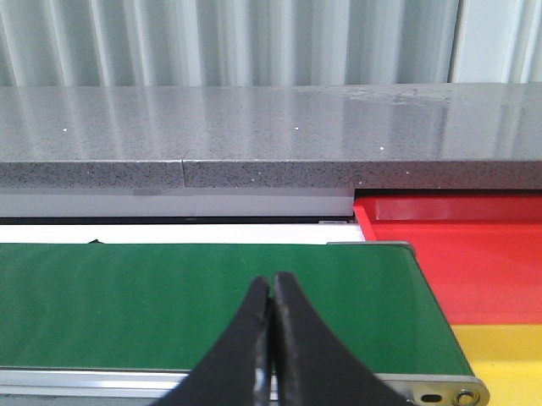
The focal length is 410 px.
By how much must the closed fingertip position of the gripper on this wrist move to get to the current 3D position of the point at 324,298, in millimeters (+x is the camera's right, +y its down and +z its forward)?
(37, 46, 193)

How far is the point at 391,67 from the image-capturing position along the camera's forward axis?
97.1cm

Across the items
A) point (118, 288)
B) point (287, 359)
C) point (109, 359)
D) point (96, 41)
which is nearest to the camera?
point (287, 359)

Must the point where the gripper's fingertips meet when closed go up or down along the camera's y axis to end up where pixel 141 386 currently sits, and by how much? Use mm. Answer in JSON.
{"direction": "down", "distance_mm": 82}

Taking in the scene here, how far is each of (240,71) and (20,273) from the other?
731mm

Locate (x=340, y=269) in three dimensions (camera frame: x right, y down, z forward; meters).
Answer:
(0.056, 0.062, 0.343)

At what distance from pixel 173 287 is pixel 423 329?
0.18 m

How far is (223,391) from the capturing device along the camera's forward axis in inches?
2.52

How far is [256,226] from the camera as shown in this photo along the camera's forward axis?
0.56 metres

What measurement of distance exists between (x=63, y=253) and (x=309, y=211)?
30.5 cm

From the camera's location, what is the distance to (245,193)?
0.55 meters

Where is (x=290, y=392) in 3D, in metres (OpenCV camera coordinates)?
(0.003, 0.031, 0.065)

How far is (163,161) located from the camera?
0.53 meters

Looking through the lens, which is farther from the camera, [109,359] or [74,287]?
[74,287]

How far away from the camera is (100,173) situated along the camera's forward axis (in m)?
0.54

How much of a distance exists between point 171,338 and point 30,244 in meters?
0.20

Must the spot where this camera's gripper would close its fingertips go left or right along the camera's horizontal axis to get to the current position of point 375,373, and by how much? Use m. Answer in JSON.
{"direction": "right", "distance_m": 0.059}

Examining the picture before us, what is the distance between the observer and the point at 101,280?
1.099 feet

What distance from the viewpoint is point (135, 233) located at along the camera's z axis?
55.5 cm

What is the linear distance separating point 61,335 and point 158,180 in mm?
287

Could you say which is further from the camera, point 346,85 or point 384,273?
point 346,85

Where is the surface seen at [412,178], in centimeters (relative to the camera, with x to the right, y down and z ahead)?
(17.3, -2.0, 51.7)

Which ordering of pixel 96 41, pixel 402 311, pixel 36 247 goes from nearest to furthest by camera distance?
pixel 402 311 → pixel 36 247 → pixel 96 41

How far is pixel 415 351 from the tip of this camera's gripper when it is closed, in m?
0.18

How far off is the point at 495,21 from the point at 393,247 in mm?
784

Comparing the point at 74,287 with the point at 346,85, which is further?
the point at 346,85

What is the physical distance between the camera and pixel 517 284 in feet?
1.38
